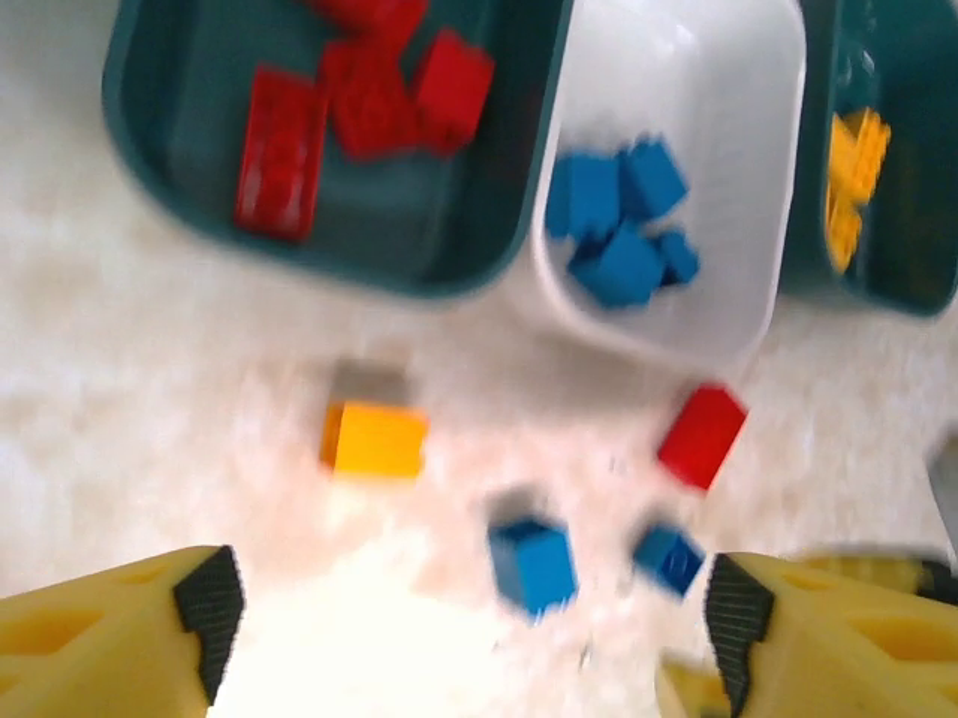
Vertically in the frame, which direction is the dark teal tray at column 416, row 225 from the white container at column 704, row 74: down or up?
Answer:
Down
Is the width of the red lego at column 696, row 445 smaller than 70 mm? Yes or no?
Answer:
Yes
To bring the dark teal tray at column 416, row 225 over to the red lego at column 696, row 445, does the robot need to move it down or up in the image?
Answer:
Down
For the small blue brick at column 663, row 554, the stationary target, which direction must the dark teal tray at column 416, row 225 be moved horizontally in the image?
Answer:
Right
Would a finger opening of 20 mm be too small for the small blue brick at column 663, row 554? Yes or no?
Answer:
Yes
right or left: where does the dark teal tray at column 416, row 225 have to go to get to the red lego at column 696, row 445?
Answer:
Right
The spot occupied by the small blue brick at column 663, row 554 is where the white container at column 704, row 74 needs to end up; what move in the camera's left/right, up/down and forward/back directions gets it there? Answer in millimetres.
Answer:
Left: 38 mm, then down: 302 mm, then back: 34 mm
